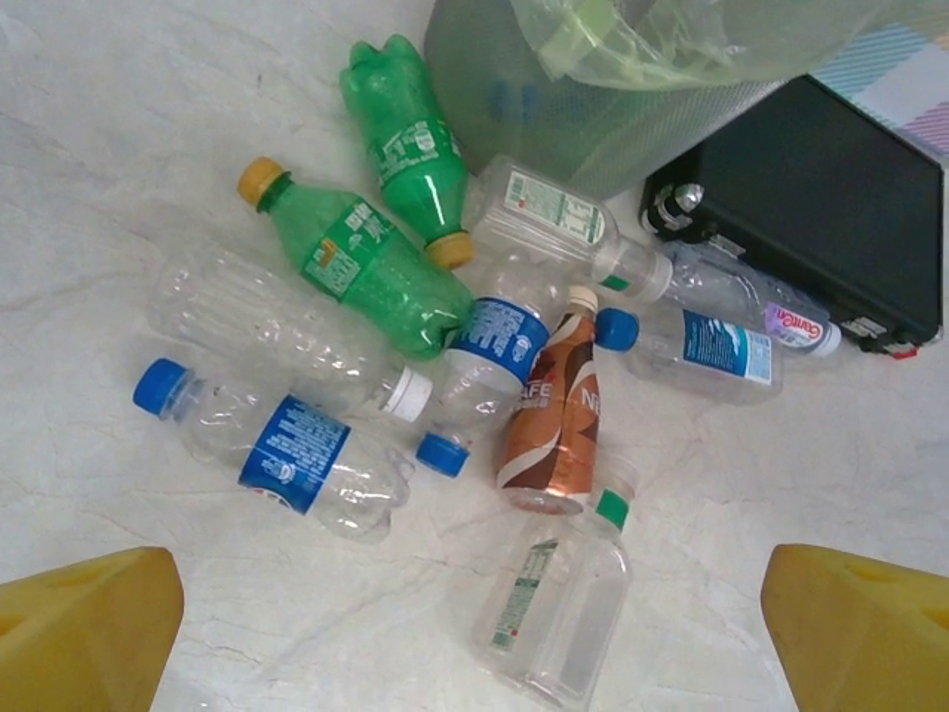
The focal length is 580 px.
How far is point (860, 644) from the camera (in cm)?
7.2
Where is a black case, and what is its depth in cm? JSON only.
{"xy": [825, 200], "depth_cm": 50.4}
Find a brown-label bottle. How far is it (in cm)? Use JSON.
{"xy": [544, 475], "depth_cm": 35.3}
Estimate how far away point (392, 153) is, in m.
0.38
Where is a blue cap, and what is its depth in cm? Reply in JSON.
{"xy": [617, 327], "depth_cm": 42.3}
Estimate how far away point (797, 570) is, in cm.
8.5
